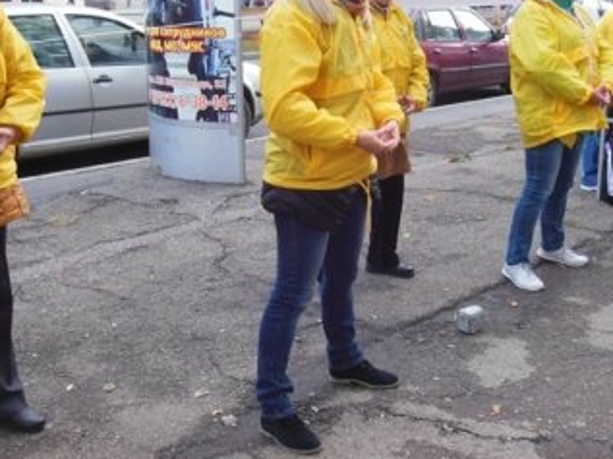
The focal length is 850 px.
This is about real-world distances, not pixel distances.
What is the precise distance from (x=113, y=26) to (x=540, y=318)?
18.4 ft

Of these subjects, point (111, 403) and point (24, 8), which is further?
point (24, 8)

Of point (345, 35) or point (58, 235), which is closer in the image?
point (345, 35)

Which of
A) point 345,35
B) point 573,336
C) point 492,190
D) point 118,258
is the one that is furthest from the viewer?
point 492,190

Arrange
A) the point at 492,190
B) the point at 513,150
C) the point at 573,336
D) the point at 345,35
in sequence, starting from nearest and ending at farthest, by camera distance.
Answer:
the point at 345,35
the point at 573,336
the point at 492,190
the point at 513,150

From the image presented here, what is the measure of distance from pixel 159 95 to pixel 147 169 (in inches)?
32.5

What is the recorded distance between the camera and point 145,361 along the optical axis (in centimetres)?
383

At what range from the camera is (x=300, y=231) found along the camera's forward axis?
2.91 m

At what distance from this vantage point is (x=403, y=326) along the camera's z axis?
13.7 feet

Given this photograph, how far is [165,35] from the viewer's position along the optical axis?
6.80m

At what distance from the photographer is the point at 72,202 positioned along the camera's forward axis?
6503 millimetres

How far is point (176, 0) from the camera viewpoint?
6641 mm

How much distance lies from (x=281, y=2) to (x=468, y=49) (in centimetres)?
1092

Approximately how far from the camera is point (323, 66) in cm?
284

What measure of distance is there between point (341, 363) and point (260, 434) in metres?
0.48

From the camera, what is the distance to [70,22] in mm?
7869

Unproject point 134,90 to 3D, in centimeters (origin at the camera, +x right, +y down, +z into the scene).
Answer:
(-165, -135, 823)

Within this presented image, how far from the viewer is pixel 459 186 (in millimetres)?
6883

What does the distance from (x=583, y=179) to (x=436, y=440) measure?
159 inches

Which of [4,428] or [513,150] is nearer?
[4,428]

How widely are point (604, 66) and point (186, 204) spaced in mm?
3173

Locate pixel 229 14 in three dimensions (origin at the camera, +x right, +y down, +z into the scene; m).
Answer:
(-0.59, -1.65, 6.48)

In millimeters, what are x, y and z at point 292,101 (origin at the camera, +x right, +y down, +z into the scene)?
(-42, -406, 2683)
